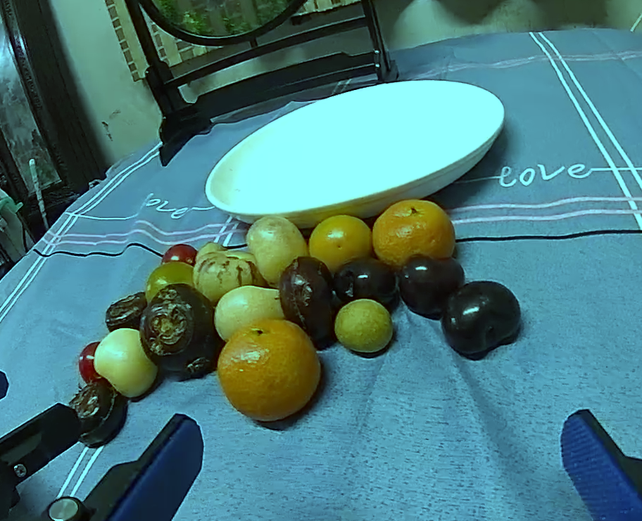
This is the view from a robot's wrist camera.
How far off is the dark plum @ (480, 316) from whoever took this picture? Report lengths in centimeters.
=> 16.9 centimeters
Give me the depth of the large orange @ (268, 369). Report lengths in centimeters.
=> 17.1 centimeters
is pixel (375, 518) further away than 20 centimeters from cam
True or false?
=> false
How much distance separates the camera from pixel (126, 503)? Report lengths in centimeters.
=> 7.1 centimeters
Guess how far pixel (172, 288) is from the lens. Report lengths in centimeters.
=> 22.9 centimeters
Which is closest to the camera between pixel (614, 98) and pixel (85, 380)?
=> pixel (85, 380)
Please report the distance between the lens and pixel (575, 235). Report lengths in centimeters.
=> 20.7 centimeters
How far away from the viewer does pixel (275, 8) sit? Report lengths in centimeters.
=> 52.4 centimeters
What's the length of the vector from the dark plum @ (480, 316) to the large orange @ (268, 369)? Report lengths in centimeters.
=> 9.0 centimeters
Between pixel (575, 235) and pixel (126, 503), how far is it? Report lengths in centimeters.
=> 23.4 centimeters
